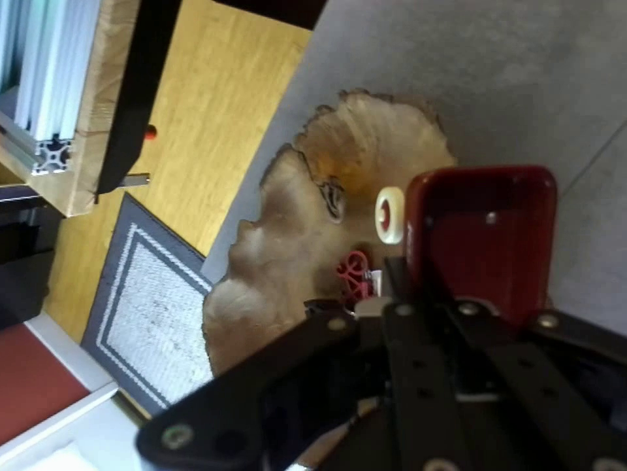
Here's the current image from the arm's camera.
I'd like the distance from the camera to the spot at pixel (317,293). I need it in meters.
About 0.415 m.

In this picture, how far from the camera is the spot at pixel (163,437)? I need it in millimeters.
Close to 85 mm.

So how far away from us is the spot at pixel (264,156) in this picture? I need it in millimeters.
426 mm from the camera.

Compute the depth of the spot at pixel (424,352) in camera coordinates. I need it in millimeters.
I'd say 101 mm.

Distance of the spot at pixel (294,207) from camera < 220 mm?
No.

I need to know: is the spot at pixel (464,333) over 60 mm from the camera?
Yes.

